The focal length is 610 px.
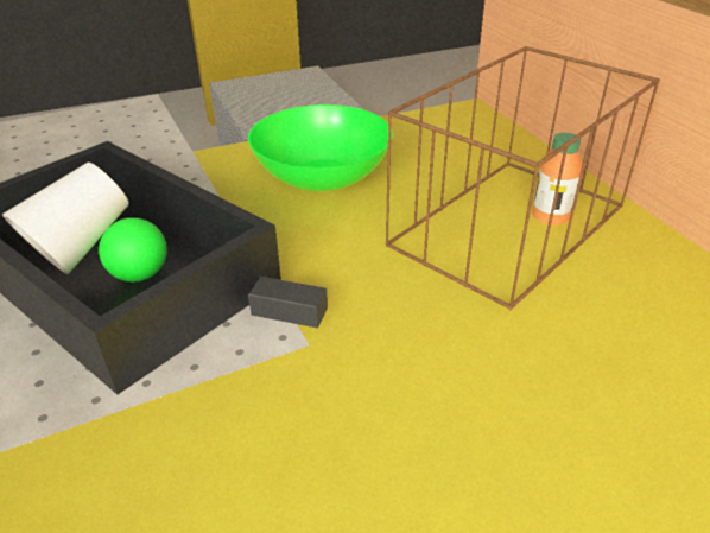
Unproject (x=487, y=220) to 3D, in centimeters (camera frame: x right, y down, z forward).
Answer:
(16.2, -5.7, 75.0)

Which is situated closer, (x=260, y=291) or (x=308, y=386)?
(x=308, y=386)

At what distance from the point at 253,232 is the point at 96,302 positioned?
0.599 feet

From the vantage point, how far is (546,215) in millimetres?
736

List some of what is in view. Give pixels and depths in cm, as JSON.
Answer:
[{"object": "bowl", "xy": [319, 145], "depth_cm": 88.3}, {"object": "cup", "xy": [69, 215], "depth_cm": 59.0}, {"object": "ball", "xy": [132, 249], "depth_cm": 61.6}, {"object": "block", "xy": [289, 302], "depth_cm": 59.0}]

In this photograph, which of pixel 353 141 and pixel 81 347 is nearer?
pixel 81 347

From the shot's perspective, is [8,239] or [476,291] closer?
[476,291]

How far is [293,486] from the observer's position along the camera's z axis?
1.525 ft

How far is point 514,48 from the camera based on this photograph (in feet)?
3.037

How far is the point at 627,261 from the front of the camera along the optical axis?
680mm

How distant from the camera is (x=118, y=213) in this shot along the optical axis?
2.079 feet

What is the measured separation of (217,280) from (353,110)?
394 mm

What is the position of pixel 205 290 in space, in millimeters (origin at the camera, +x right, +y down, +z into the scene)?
(-138, 22, 571)

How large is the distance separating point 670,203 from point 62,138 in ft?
2.822

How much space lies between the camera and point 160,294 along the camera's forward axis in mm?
530

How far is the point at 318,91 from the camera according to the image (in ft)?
8.374

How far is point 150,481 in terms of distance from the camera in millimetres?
470

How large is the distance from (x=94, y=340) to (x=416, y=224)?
1.262 ft
